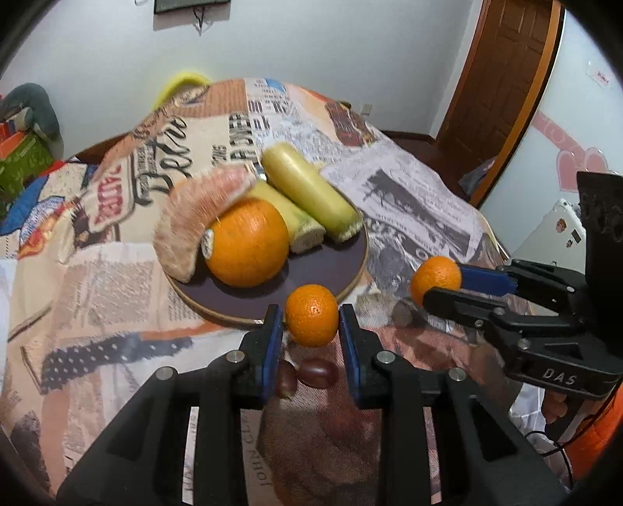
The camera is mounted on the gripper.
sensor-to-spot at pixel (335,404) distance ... 5.1 in
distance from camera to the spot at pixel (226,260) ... 5.9 in
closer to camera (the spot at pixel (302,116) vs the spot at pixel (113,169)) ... The spot at pixel (113,169)
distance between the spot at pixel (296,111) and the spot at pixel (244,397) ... 21.4 in
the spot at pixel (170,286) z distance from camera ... 6.7 in
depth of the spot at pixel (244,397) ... 2.5 in
